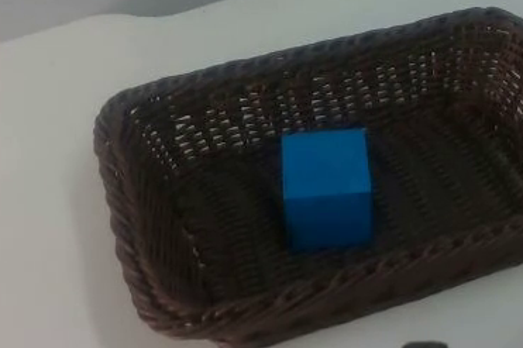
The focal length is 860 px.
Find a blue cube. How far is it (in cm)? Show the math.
Position in the image: (326, 188)
Endpoints: (322, 131), (332, 248)
Size in the image = √((332 - 322)² + (248 - 131)²) = 117 px
Real size ≈ 7.0 cm
Depth = focal length × real size / size in the image = 860 × 7.0 / 117 = 51.5 cm
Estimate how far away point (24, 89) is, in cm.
63.6
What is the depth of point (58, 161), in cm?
58.6
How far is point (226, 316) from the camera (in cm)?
42.1
